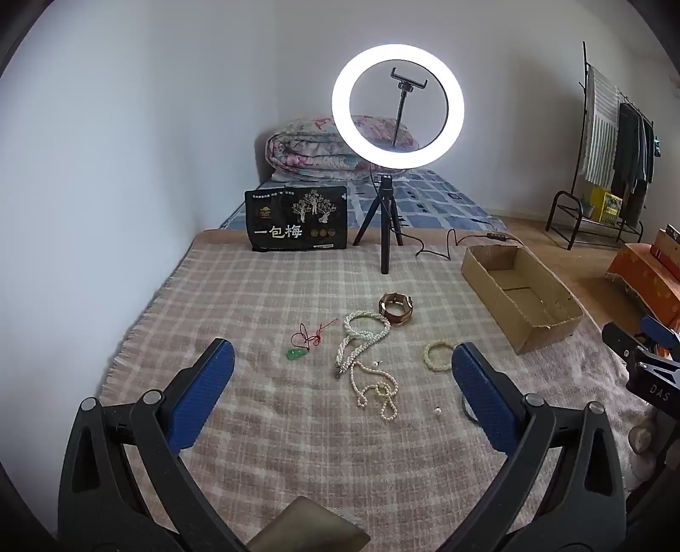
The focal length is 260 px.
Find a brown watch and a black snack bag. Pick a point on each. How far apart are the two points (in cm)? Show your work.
Brown watch: pixel (396, 308), depth ≈ 45.0 cm
Black snack bag: pixel (296, 218), depth ≈ 58.4 cm
Difference across the image ≈ 27.0 cm
Depth difference = 58.4 - 45.0 = 13.4 cm
Straight-line distance = √(difference across the image² + depth difference²) = √(27.0² + 13.4²) = 30.1 cm
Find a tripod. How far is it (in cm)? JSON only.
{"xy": [385, 221], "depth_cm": 54.0}
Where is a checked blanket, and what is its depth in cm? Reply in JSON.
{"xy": [276, 288], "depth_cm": 48.9}
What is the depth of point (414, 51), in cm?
33.7
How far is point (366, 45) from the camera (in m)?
1.211
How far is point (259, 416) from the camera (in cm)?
27.2
